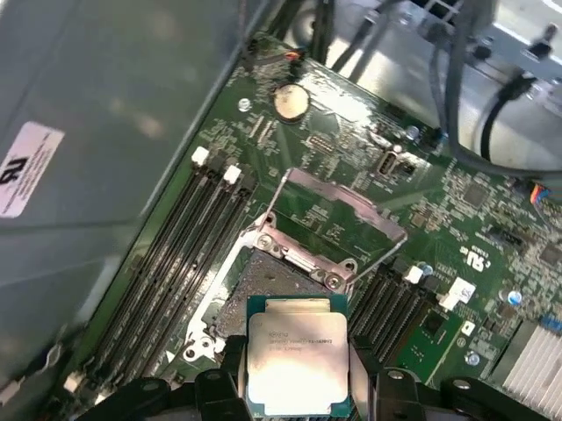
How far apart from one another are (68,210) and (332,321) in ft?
0.382

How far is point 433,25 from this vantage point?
21.7 cm

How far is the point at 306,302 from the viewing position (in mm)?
159

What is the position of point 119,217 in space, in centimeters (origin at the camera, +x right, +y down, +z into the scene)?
(-8.2, 0.2, 17.8)

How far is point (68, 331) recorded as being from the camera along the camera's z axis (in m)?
0.203

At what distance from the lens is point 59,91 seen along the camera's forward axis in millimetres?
96

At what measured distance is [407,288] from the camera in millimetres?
202

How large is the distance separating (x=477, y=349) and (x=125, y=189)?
21.9cm

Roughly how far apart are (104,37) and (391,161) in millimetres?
150

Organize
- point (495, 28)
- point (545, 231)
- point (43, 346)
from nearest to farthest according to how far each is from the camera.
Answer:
point (495, 28) → point (43, 346) → point (545, 231)

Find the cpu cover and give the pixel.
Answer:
(347,200)

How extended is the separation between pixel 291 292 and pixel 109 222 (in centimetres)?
10.6

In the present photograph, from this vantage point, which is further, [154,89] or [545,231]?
[545,231]

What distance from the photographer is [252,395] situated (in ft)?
0.488

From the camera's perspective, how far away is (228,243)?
20.8 cm

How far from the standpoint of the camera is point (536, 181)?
7.85 inches

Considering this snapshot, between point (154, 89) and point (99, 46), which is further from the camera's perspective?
point (154, 89)

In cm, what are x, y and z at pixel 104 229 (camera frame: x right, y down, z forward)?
(-8.5, 0.7, 16.8)
